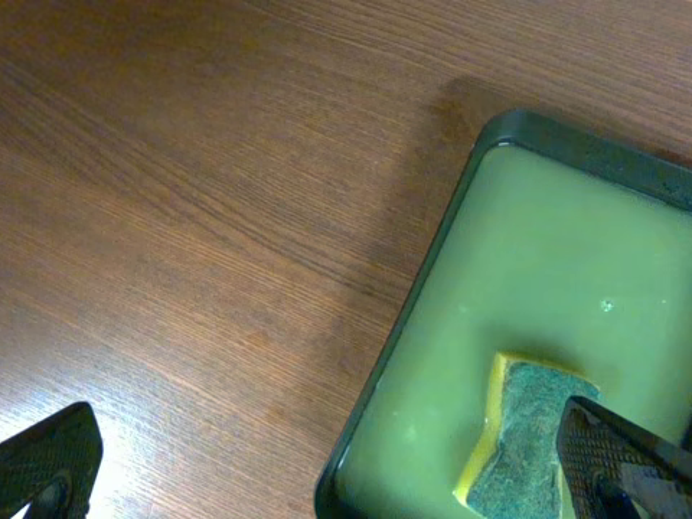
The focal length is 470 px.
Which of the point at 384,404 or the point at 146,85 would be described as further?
the point at 146,85

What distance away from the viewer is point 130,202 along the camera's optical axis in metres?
0.339

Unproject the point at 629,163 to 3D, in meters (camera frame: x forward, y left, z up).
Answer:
(0.280, -0.168, 0.057)

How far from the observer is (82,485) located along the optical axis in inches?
3.45

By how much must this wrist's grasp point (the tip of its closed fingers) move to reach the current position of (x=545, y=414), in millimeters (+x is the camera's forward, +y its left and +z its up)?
(171, -116, -54)

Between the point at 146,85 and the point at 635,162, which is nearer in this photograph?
the point at 635,162

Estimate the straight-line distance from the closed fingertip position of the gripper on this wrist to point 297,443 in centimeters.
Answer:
22.6

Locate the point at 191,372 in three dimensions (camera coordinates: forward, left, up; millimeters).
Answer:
(316, 106, -77)

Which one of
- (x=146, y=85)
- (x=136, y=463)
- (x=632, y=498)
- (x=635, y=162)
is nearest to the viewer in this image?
(x=632, y=498)

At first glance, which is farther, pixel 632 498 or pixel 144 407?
pixel 144 407

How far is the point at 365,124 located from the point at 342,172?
38 millimetres

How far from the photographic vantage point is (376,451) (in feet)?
0.962

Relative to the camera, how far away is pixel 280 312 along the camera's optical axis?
316mm

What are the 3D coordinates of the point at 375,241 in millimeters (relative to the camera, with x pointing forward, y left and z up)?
(317, -20, 12)

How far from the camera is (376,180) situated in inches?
12.75

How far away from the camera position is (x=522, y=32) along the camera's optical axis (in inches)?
13.01

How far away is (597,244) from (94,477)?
29.8 cm

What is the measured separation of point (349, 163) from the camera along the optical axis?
1.075ft

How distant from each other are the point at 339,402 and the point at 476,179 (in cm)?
17.2

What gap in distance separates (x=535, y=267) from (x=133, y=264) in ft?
0.902

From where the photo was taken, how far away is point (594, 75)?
0.320 meters

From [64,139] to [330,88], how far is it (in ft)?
0.686

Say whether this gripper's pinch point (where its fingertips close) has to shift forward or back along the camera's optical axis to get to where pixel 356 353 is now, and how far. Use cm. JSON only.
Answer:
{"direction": "forward", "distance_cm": 21.2}

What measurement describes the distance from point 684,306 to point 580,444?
25.5cm

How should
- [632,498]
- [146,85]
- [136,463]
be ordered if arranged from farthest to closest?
[146,85]
[136,463]
[632,498]

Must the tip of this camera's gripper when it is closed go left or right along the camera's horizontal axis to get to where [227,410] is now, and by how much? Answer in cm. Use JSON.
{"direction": "left", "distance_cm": 7.6}

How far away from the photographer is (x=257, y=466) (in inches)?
11.93
